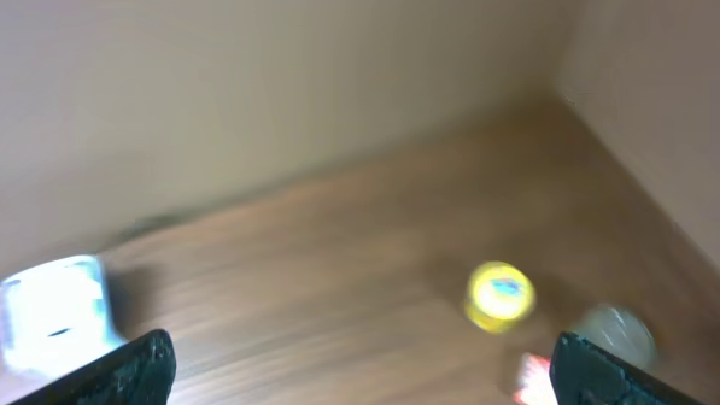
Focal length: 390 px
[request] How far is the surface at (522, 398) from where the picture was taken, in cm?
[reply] 43.8 cm.
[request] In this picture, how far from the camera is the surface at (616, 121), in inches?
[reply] 22.9 in.
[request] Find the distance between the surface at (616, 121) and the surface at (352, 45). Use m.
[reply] 0.416 m.
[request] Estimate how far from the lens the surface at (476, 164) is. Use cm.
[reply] 61.7 cm.
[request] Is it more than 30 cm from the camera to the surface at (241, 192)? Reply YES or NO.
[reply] YES.
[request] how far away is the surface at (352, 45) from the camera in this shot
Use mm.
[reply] 475 mm.
